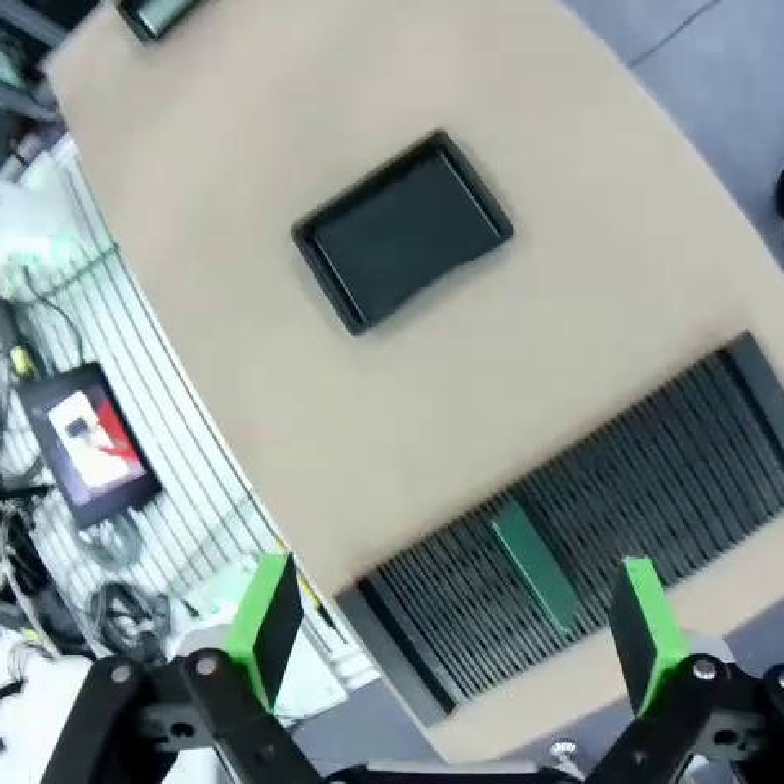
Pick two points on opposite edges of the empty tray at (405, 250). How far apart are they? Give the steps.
True size ≈ 19.0 cm
Edges: (320, 284), (481, 181)
Size in the image = sqrt((481 - 320)^2 + (284 - 181)^2) = 191 px
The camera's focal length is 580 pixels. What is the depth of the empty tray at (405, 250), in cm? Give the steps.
Distance from the camera = focal length * true size / size in the image = 580 * 19.0 / 191 = 57.7 cm
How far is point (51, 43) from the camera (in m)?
1.324
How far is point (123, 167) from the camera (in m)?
0.637
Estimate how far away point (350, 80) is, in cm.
58.3
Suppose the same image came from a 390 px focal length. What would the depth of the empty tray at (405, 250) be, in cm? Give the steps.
Distance from the camera = focal length * true size / size in the image = 390 * 19.0 / 191 = 38.8 cm
